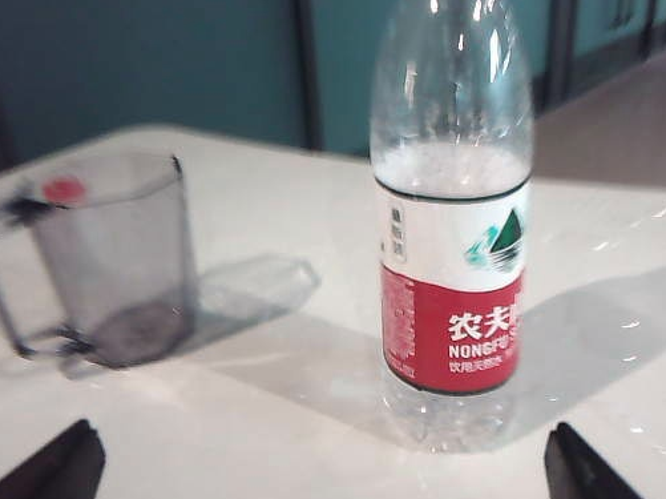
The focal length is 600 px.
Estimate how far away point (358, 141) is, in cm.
231.3
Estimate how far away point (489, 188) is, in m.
0.218
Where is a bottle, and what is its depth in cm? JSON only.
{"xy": [449, 129], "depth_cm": 21.3}
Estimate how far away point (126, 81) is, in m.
1.534
